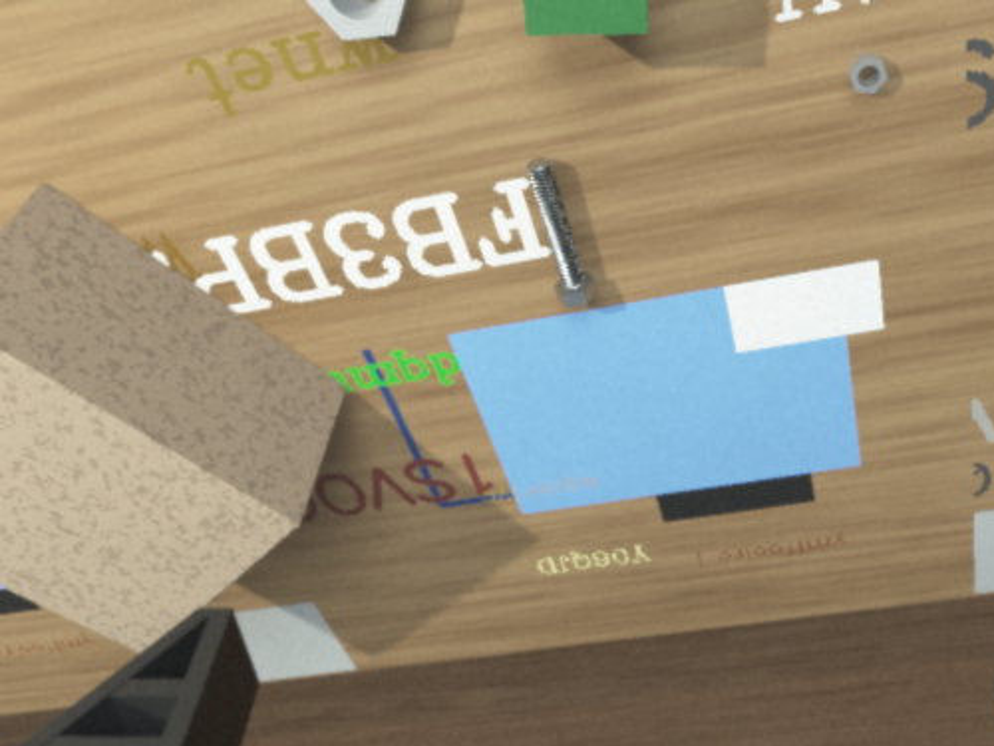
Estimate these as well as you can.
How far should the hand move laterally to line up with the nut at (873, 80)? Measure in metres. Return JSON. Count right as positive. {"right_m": 0.070}
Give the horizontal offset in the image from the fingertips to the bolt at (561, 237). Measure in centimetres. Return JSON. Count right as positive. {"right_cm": -2.3}
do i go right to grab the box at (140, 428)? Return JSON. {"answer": false}
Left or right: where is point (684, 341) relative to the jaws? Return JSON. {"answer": "right"}
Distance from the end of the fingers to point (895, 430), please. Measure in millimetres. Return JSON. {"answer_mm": 313}
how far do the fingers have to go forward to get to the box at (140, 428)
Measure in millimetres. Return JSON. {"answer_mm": 174}
